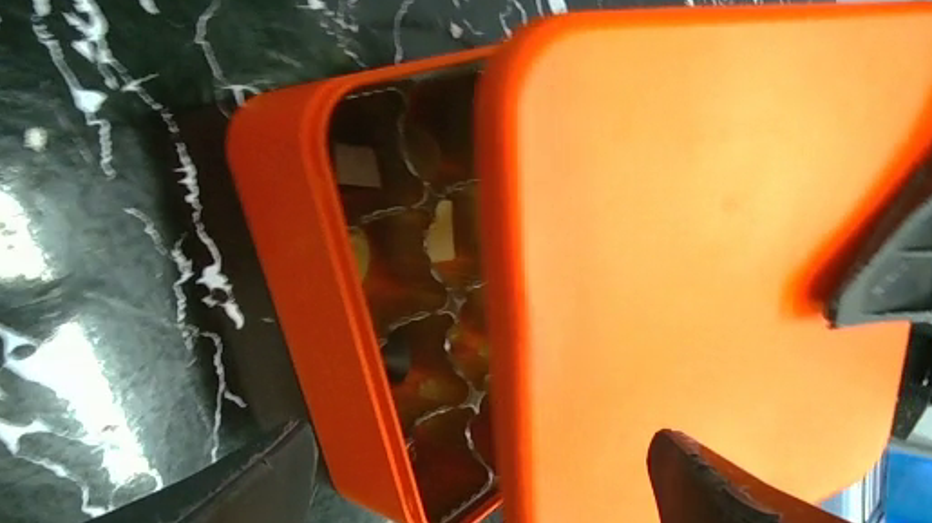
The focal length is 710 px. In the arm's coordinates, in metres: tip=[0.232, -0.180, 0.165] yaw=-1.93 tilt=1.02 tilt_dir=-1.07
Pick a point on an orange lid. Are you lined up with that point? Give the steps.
Orange lid: pixel (683, 165)
Where the gripper would land, going straight down: (170, 354)
Offset right in the picture ~ 0.071 m
Offset up in the picture ~ 0.063 m
Picture right, in the arm's axes = (cos(yaw), sin(yaw)) = (cos(-1.93), sin(-1.93)) = (-0.352, -0.936)
Picture up, in the arm's axes = (-sin(yaw), cos(yaw)) = (0.936, -0.352)
Move = offset right * picture right + offset up * picture up = 0.071 * (-0.352, -0.936) + 0.063 * (0.936, -0.352) = (0.034, -0.089) m
Target = tip + move = (0.232, -0.180) + (0.034, -0.089) = (0.266, -0.269) m
Length of the move = sqrt(0.034**2 + (-0.089)**2) = 0.095 m
Lined up (within 0.02 m)? 0.095 >= 0.02, so no
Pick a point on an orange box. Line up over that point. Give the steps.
Orange box: pixel (636, 190)
Where the gripper would land, going straight down: (170, 354)
Offset right in the picture ~ 0.057 m
Offset up in the picture ~ 0.056 m
Picture right, in the arm's axes = (cos(yaw), sin(yaw)) = (cos(-1.93), sin(-1.93)) = (-0.352, -0.936)
Picture up, in the arm's axes = (-sin(yaw), cos(yaw)) = (0.936, -0.352)
Move = offset right * picture right + offset up * picture up = 0.057 * (-0.352, -0.936) + 0.056 * (0.936, -0.352) = (0.032, -0.073) m
Target = tip + move = (0.232, -0.180) + (0.032, -0.073) = (0.264, -0.253) m
Length of the move = sqrt(0.032**2 + (-0.073)**2) = 0.080 m
Lined up before moving (within 0.02 m)? 0.080 >= 0.02, so no
